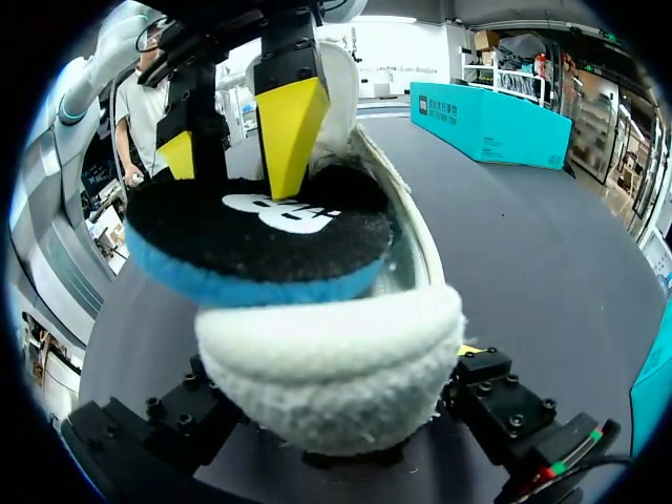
The spot at pixel 480,248 is at a depth of 181 mm.
Depth-wise, the spot at pixel 383,84 exceeds the spot at pixel 474,311 by 1404 mm.
Relative to the camera, the spot at pixel 481,397 sits at a depth of 51 mm.
Seen from the camera, the spot at pixel 414,128 lies at a depth of 507 mm.
The z-distance from the camera to the spot at pixel 518,303 is 135 mm.
Straight-line distance, the spot at pixel 414,128 to the spot at pixel 480,248: 474 mm.
Judging by eye, the spot at pixel 533,209 is 219 mm from the camera.
